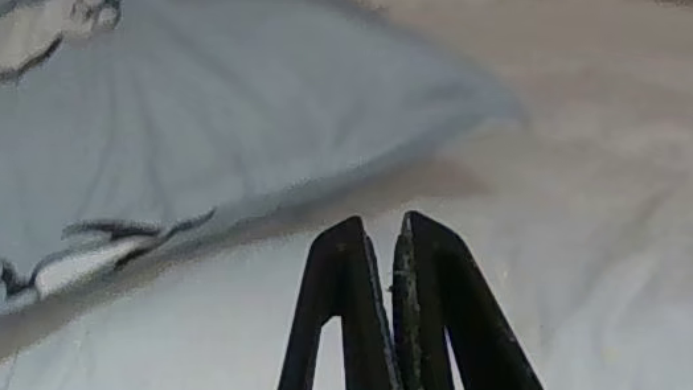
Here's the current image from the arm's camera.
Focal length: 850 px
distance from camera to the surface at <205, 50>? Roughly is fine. I'd estimate 47 centimeters.
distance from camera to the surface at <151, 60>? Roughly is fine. I'd estimate 46 centimeters.
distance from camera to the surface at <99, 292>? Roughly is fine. I'd estimate 47 centimeters.
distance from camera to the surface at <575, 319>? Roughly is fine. I'd estimate 47 centimeters.
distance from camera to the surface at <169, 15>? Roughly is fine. I'd estimate 48 centimeters.
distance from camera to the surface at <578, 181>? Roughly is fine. I'd estimate 60 centimeters.
